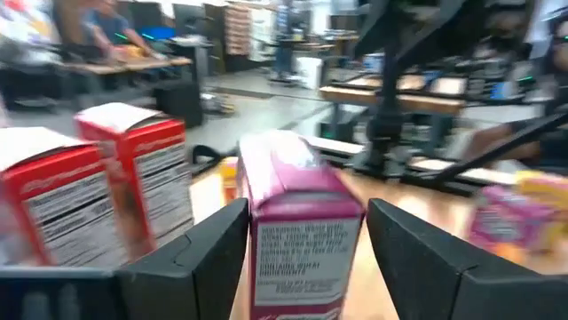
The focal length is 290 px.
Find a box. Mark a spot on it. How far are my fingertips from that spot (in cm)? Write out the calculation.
Where the fingertips would meet: pixel (312, 213), depth: about 11.0 cm
Box: pixel (297, 233), depth: about 9.4 cm
Forward = object depth - fingertip depth = 9.4 - 11.0 = -1.6 cm
Right of the fingertips: about -0.6 cm
Down from the fingertips: about 0.4 cm
Straight-line distance = sqrt(forward^2 + right^2 + down^2) = sqrt((-1.6)^2 + (-0.6)^2 + 0.4^2) = 1.8 cm
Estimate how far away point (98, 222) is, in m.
0.157
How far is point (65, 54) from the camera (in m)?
3.143
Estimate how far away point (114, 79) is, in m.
3.396
